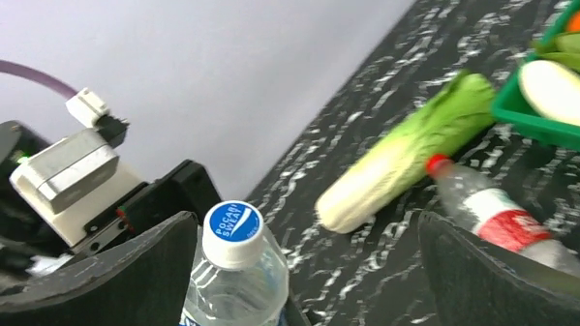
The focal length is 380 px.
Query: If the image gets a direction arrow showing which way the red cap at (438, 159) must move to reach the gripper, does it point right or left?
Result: Left.
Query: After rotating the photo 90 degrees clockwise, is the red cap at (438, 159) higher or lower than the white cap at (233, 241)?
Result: Lower.
